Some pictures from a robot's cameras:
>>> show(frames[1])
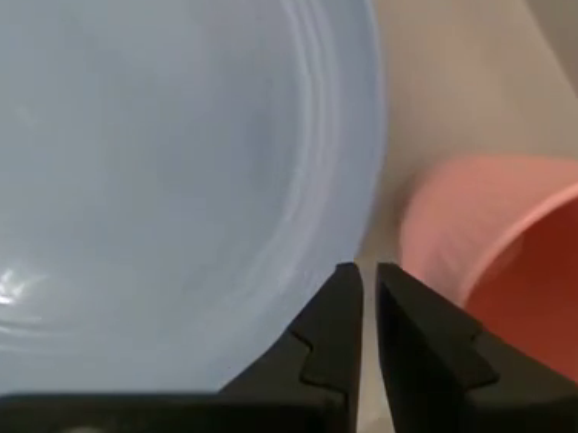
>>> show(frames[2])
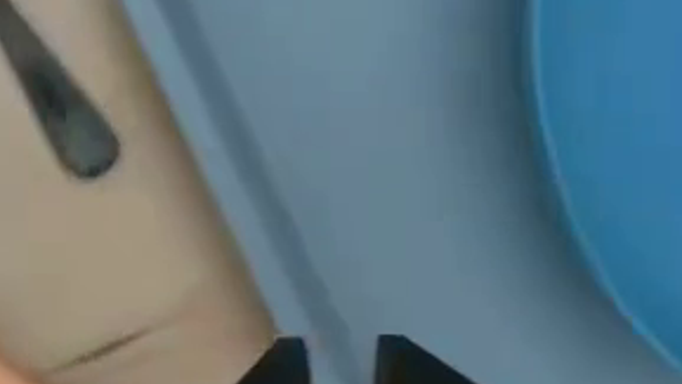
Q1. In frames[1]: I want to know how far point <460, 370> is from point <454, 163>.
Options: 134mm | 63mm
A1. 134mm

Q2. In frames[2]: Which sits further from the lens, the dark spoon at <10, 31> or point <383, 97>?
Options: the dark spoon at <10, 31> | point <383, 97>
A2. point <383, 97>

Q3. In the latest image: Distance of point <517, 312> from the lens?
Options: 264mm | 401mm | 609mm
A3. 264mm

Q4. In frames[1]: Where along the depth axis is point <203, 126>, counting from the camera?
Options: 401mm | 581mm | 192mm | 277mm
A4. 192mm

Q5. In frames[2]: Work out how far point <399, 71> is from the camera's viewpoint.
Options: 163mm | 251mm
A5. 251mm

